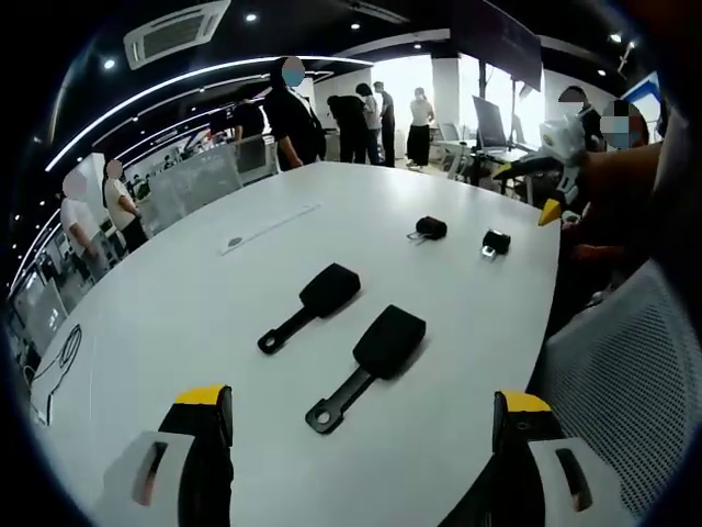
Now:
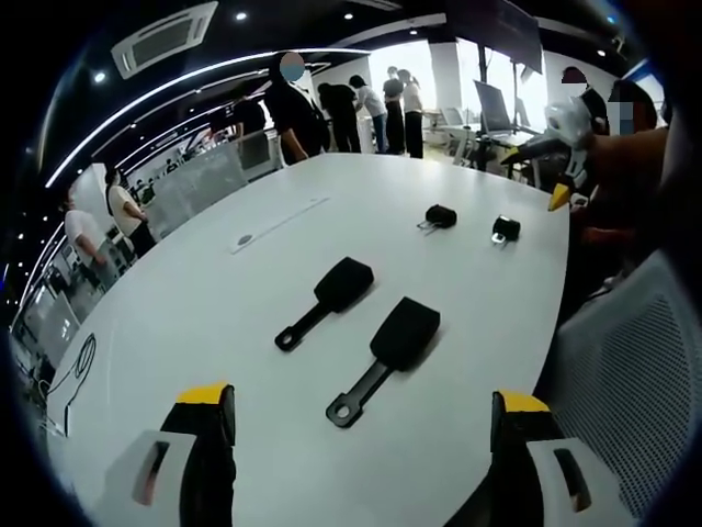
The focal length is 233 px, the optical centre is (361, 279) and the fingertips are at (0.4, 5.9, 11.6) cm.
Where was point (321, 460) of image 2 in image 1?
[300, 466]
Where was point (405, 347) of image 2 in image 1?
[389, 355]
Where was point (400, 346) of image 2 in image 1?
[384, 353]
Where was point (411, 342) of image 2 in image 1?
[396, 350]
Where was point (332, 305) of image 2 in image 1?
[318, 310]
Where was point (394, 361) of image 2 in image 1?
[377, 369]
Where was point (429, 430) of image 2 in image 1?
[411, 440]
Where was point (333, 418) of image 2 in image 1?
[313, 424]
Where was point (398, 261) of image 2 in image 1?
[386, 270]
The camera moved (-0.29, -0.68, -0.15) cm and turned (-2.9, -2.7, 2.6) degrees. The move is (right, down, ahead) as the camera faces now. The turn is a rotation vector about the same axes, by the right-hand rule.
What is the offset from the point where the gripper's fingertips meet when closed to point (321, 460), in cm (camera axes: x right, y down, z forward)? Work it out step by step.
In image 1: (300, 466)
Lens distortion: too large to triangulate
Depth ~ 16.6 cm
Right of the camera ~ -3.7 cm
Down from the camera ~ 16.8 cm
Offset = (right, down, depth) - fingertips = (-3.7, 16.8, 16.6) - (0.4, 5.9, 11.6) = (-4.1, 10.9, 5.0) cm
If I closed now, would that point be between the fingertips? no
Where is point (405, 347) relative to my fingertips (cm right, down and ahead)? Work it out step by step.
In image 1: (389, 355)
Lens distortion: small
Corrected for the turn = (389, 355) rotated by (2.9, 2.7, -2.6) degrees = (403, 341)
Parallax in y = 341 - 347 = -6 px, too small to triangulate
Depth ~ 21.7 cm
Right of the camera ~ 4.3 cm
Down from the camera ~ 6.6 cm
Offset = (right, down, depth) - fingertips = (4.3, 6.6, 21.7) - (0.4, 5.9, 11.6) = (3.9, 0.7, 10.1) cm
If I closed now, would that point be between the fingertips? no
